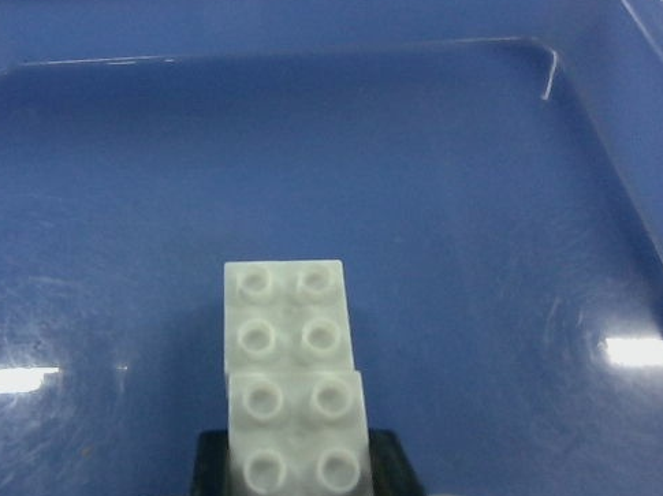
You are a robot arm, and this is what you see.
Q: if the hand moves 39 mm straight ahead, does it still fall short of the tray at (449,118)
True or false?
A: True
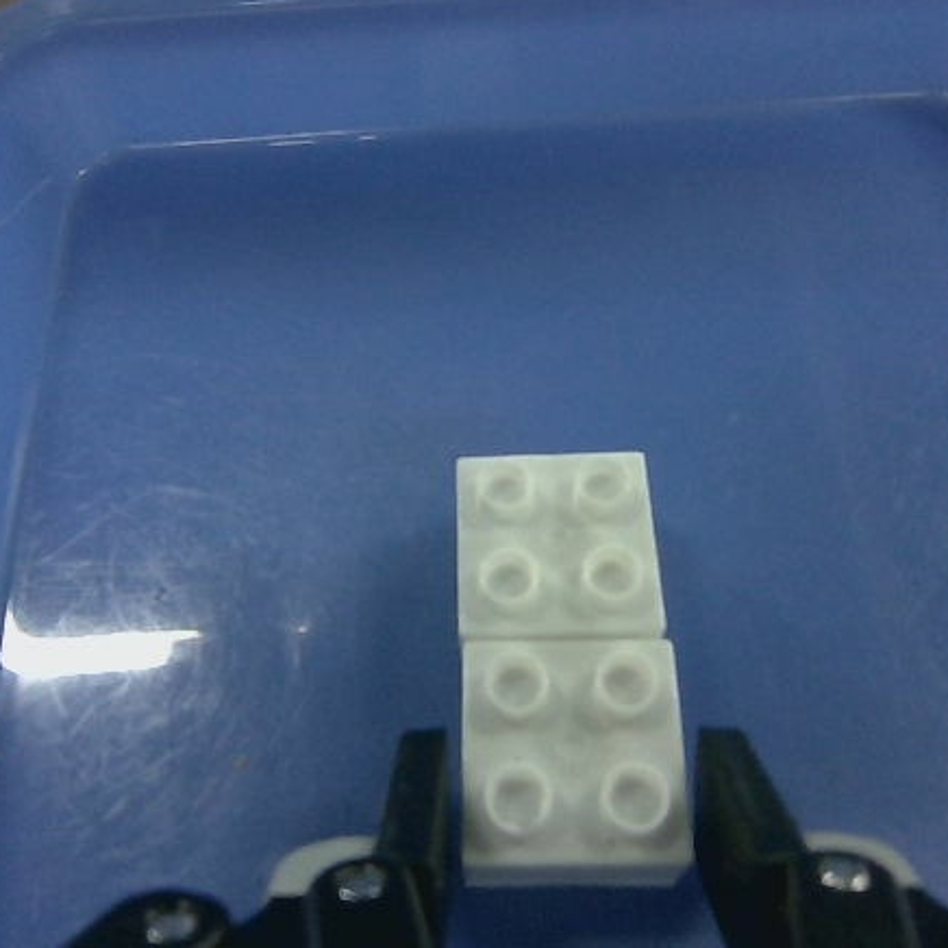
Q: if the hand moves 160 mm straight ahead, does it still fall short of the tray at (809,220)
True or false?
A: False
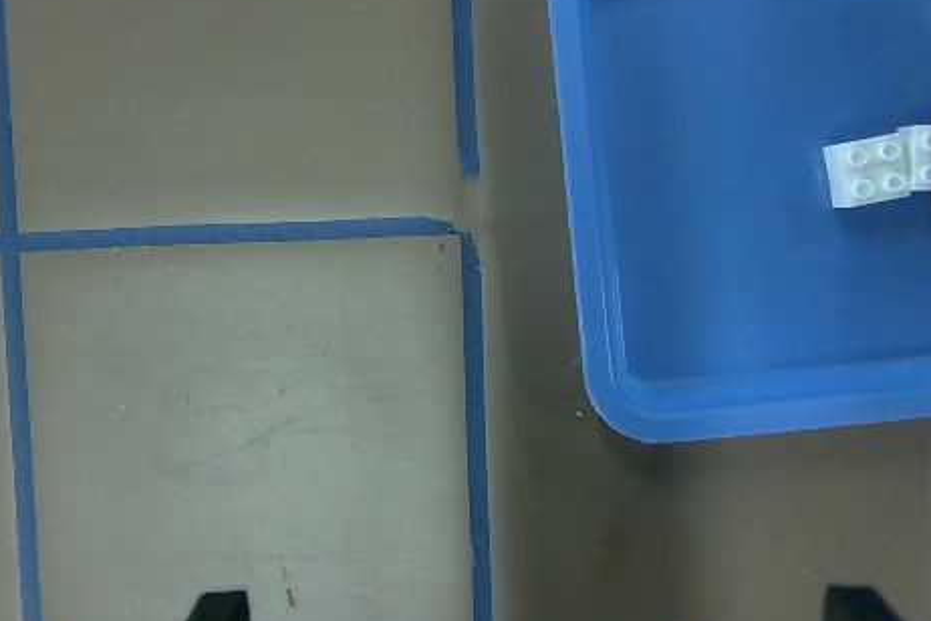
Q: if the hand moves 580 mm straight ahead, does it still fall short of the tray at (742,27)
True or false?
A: False
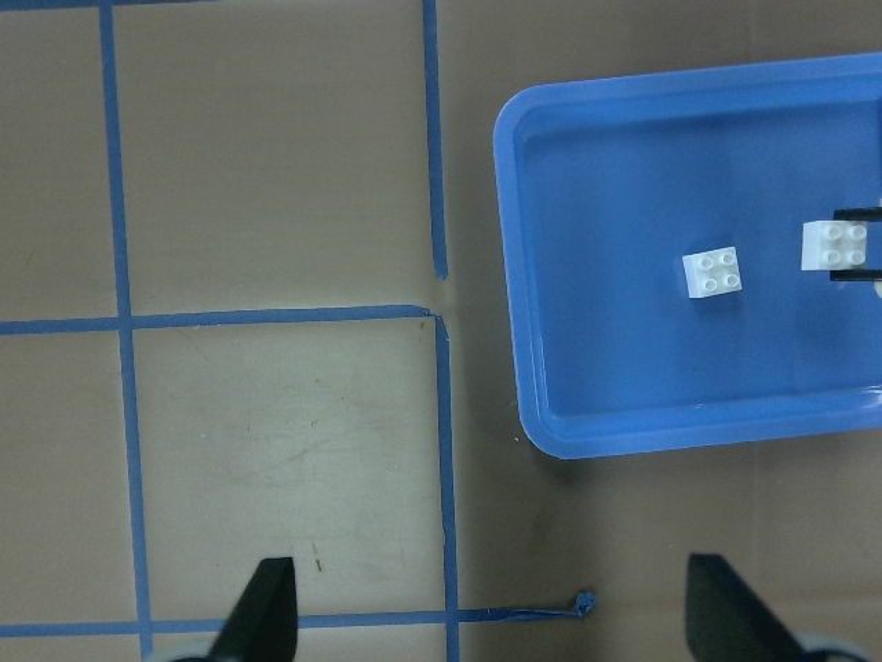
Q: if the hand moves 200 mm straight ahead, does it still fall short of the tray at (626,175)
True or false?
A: True
